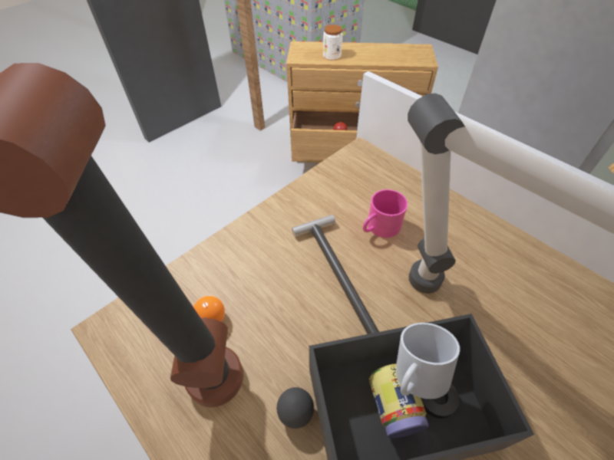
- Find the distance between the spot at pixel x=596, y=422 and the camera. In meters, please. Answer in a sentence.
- The camera sees the spot at pixel x=596, y=422 at a depth of 0.678 metres.
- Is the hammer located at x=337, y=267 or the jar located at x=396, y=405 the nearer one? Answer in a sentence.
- Between the hammer located at x=337, y=267 and the jar located at x=396, y=405, the lens is nearest to the jar.
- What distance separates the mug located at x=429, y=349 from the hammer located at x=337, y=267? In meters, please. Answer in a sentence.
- The straight-line distance between the mug located at x=429, y=349 and the hammer located at x=337, y=267 is 0.273 metres.
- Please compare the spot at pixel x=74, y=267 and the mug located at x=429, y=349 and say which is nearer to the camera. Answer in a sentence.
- Looking at the spot at pixel x=74, y=267 and the mug located at x=429, y=349, the camera sits closer to the mug located at x=429, y=349.
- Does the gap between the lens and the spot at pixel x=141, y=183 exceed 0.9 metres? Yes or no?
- yes
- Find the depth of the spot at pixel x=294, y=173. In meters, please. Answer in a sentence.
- The camera sees the spot at pixel x=294, y=173 at a depth of 1.993 metres.
